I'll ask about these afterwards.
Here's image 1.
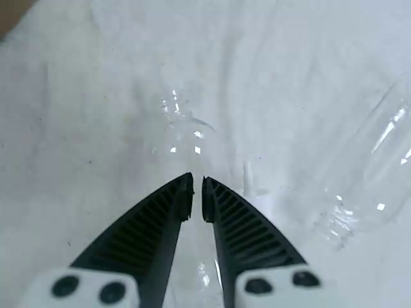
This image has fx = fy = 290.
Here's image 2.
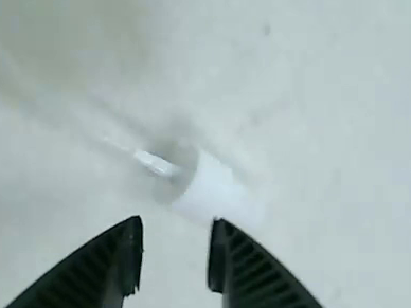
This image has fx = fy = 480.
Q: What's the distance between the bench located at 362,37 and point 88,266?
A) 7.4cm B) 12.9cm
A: B)
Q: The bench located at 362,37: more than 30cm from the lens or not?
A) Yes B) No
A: B)
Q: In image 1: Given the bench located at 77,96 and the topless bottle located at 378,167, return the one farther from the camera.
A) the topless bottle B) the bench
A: A)
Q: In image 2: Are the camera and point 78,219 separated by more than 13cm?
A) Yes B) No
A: A)
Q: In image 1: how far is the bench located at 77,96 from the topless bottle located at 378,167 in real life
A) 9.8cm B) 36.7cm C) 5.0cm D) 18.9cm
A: D)
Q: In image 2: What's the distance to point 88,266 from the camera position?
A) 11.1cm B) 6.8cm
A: A)
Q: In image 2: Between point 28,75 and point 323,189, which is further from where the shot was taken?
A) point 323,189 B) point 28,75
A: A)
